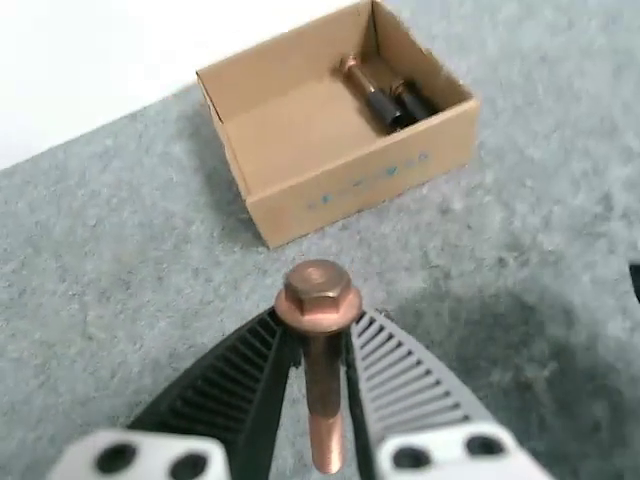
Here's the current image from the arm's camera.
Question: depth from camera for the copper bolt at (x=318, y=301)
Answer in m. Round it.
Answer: approx. 0.11 m

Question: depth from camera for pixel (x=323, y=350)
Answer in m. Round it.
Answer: approx. 0.12 m

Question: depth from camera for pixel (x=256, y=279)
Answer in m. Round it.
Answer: approx. 0.29 m

